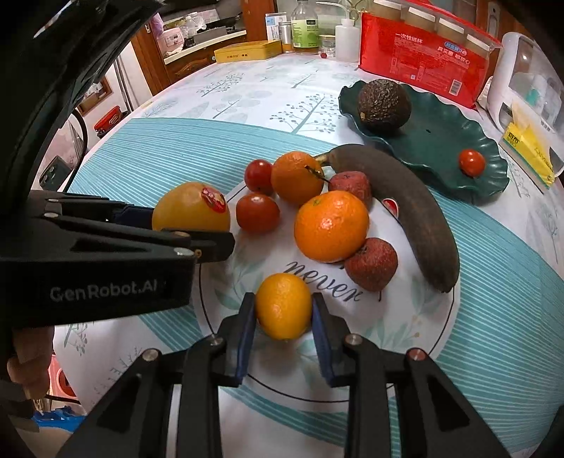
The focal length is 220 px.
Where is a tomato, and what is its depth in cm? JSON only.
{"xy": [257, 212], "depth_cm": 14.0}
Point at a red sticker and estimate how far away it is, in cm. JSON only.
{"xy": [212, 196], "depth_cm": 12.6}
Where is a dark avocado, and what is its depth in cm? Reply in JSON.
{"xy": [384, 104], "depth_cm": 16.3}
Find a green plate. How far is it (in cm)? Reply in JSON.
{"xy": [429, 142], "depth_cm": 19.0}
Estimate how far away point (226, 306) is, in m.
0.13
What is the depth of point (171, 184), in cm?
19.5
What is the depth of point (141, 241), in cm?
6.9
